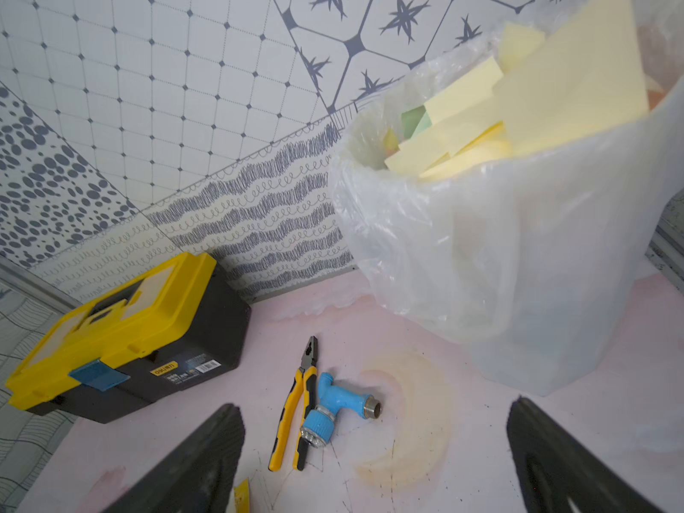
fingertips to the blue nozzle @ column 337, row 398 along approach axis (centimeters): 19.9
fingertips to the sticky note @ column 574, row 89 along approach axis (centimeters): 7.9
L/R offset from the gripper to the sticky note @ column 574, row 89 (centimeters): right: 8.7
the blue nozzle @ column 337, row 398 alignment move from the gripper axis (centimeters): left: 4.8, down: 24.9
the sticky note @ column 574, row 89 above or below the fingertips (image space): above
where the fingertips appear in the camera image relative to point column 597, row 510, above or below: above
